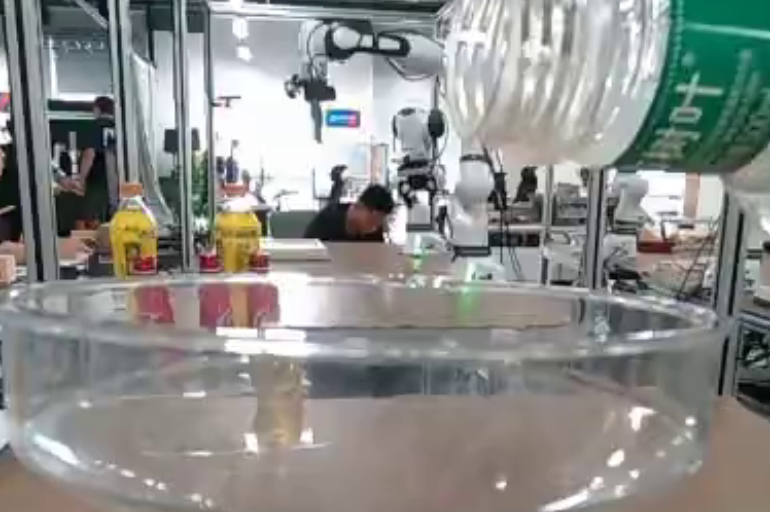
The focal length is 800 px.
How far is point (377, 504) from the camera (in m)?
0.102
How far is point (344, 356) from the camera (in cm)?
9.7
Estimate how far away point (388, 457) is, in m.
0.101
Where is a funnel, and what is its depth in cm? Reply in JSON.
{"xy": [379, 445], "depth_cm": 10.1}
